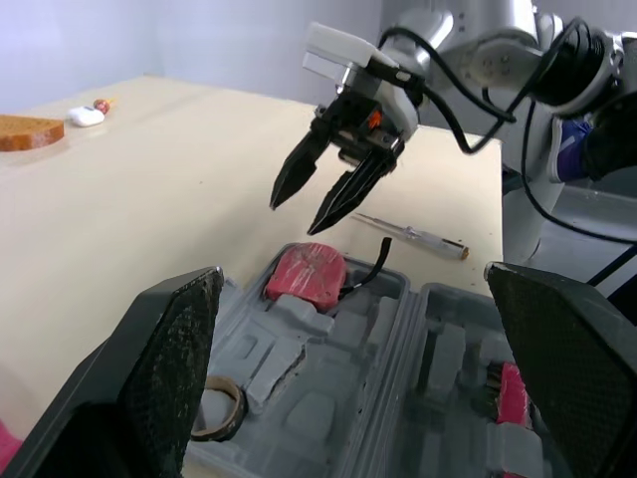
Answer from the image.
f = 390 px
The distance from the surface at (565, 384) to the surface at (80, 127) is 761 mm.
Along the optical axis, the surface at (80, 127) is offset behind the surface at (406, 252) by 256 mm.
Looking at the surface at (280, 342) and the surface at (362, 448), the camera sits closer to the surface at (362, 448).
Between the surface at (299, 321) and the surface at (565, 384), the one more in the foreground is the surface at (565, 384).
The z-distance from the camera to the surface at (468, 283) is 356 mm.
The real-world distance between the surface at (468, 283) and the surface at (299, 321) is approximately 161 mm.
